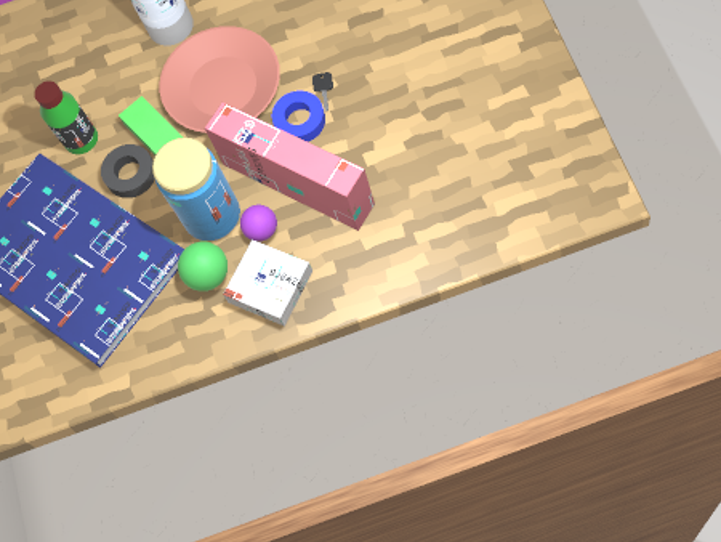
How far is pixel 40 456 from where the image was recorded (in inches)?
82.62

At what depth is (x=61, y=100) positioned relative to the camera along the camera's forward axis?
1388 mm

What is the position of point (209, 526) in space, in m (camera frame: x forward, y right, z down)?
(2.013, -0.252, 0.423)

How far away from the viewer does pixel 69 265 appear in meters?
1.404

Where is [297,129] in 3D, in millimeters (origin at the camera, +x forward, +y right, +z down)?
(1428, -76, -170)

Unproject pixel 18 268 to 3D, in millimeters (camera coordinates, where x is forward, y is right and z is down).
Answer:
(1412, -404, -3)

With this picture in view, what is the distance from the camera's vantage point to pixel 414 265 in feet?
4.474

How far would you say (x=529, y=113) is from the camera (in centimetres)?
141.6

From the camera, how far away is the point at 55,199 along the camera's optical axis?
4.724 feet

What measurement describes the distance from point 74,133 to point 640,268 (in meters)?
1.061

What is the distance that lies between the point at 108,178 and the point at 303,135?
0.794 feet

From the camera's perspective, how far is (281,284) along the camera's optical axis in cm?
134.6

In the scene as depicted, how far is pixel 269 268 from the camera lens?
53.37 inches

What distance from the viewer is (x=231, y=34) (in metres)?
1.493
